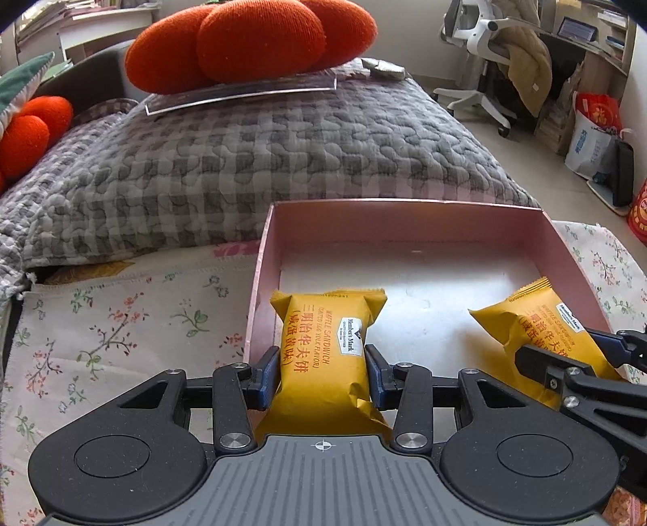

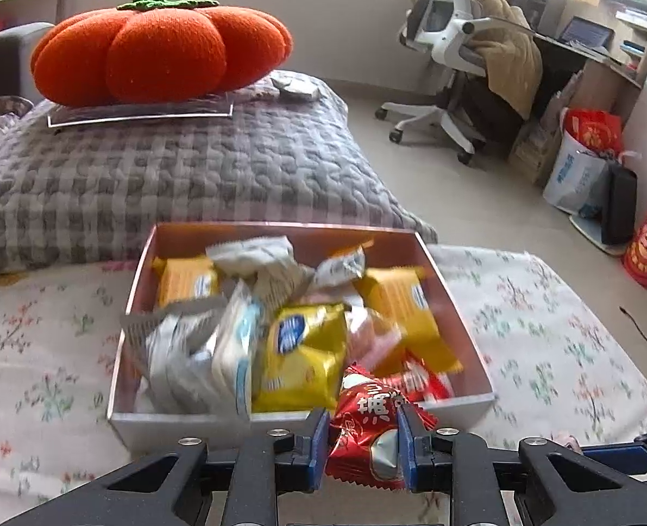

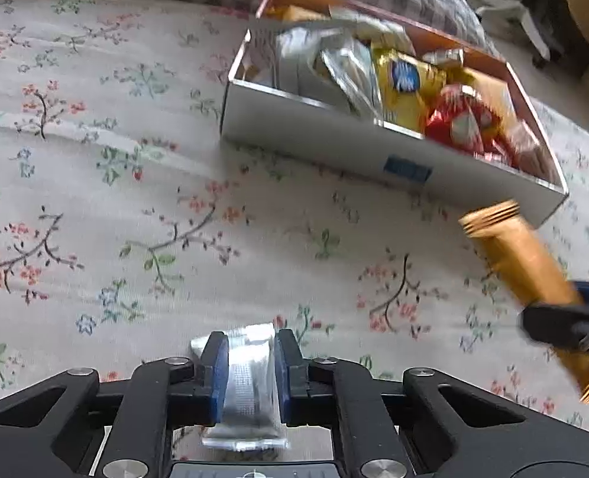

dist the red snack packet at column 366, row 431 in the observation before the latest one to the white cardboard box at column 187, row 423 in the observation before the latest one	4.8 in.
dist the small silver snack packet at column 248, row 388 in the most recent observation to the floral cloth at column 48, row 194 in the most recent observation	6.6 in.
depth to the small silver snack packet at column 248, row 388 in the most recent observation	5.3 in.
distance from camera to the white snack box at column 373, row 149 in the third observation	10.8 in.
